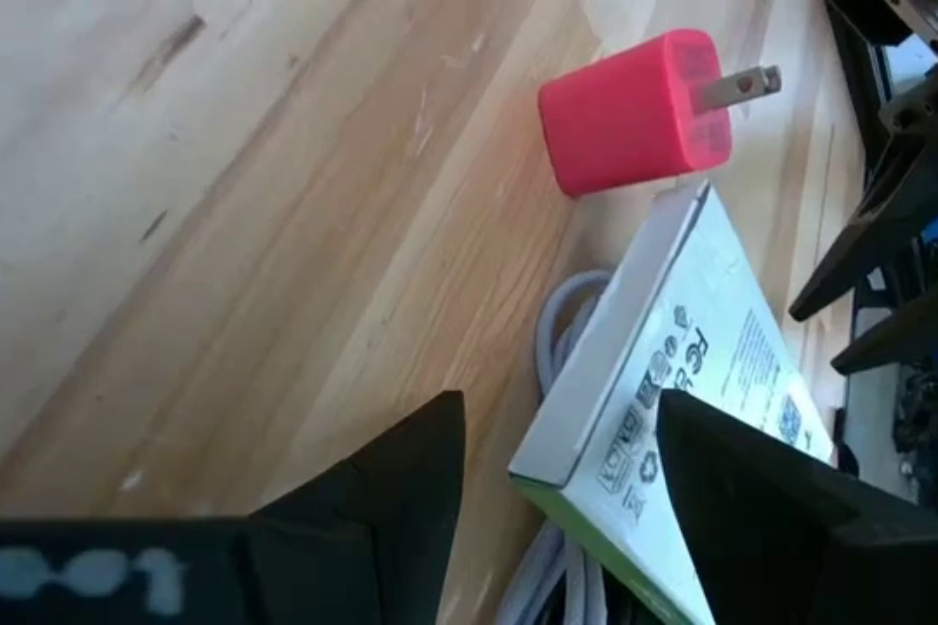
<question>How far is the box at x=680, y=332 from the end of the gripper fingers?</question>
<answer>3.3 centimetres.</answer>
